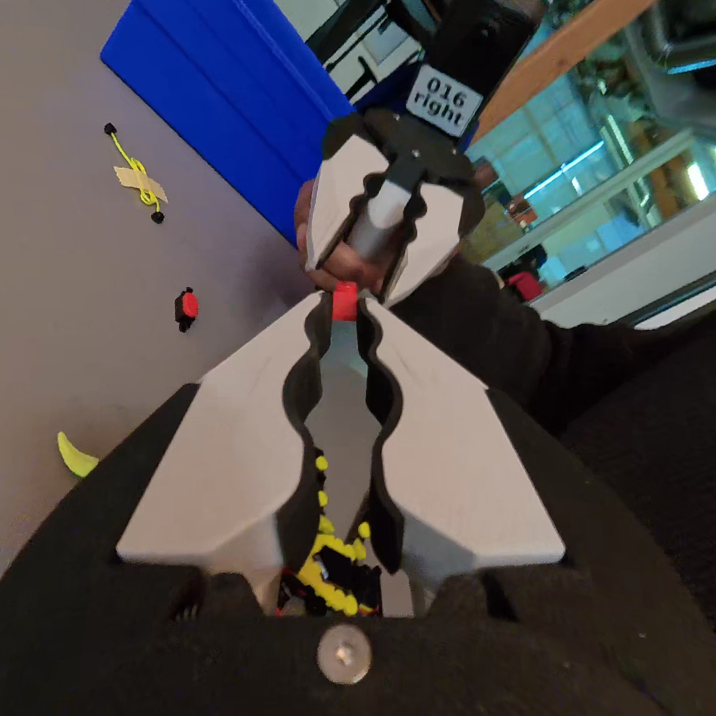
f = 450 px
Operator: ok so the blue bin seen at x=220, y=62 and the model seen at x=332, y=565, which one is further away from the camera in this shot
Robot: The blue bin.
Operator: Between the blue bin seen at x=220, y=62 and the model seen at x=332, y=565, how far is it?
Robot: 339 mm.
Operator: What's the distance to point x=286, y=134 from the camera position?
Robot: 356 mm.
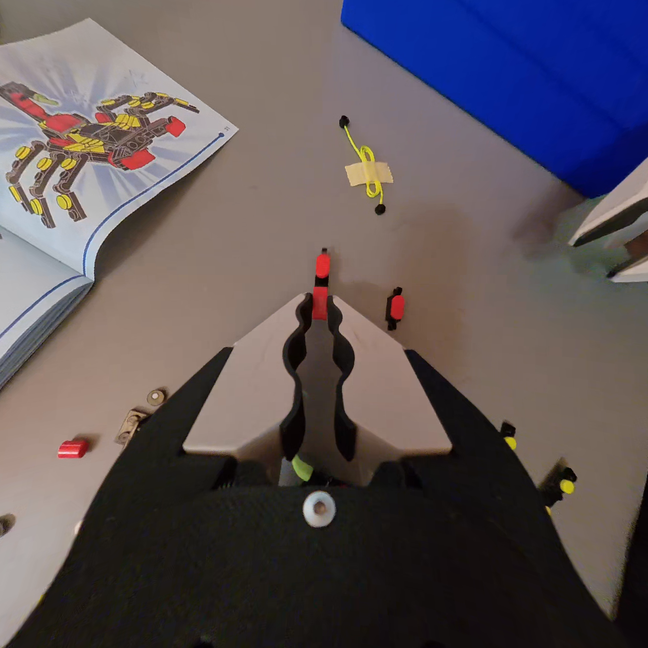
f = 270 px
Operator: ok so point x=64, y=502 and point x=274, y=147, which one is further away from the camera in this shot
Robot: Point x=274, y=147.
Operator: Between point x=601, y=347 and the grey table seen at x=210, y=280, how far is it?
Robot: 305 mm.
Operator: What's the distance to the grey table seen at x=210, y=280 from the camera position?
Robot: 155 mm.
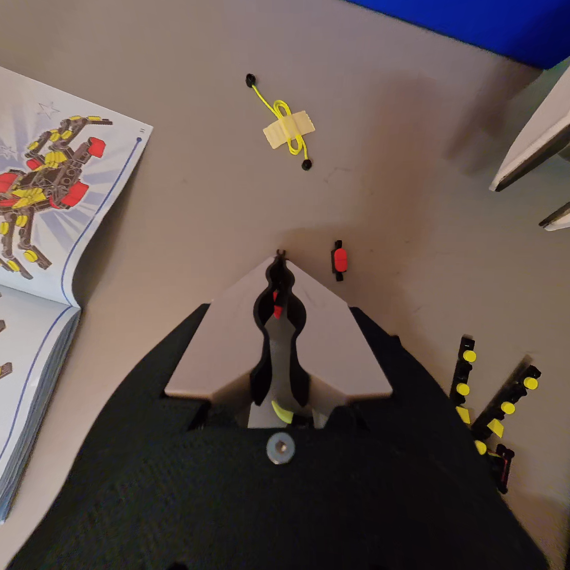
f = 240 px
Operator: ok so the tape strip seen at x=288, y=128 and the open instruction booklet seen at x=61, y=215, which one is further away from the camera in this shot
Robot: The tape strip.
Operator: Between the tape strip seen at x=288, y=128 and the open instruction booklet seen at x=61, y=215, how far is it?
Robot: 150 mm.
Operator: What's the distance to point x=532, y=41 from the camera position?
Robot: 174 mm.
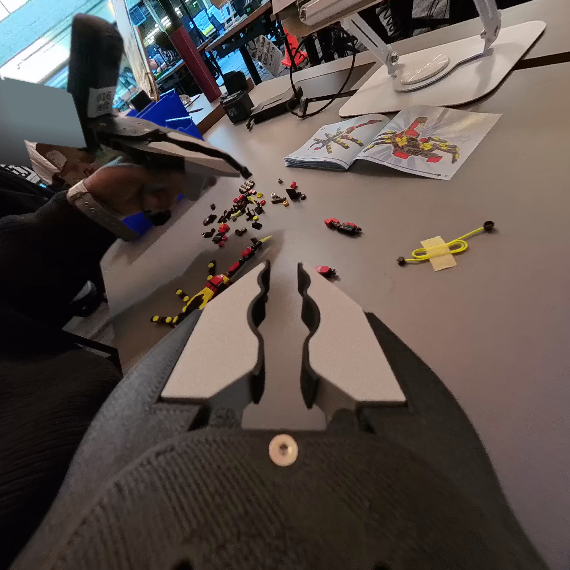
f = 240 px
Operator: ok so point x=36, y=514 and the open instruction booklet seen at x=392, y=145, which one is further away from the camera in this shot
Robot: The open instruction booklet seen at x=392, y=145.
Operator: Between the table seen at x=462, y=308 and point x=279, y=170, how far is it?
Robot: 352 mm.
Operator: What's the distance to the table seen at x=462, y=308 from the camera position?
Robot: 169 mm.
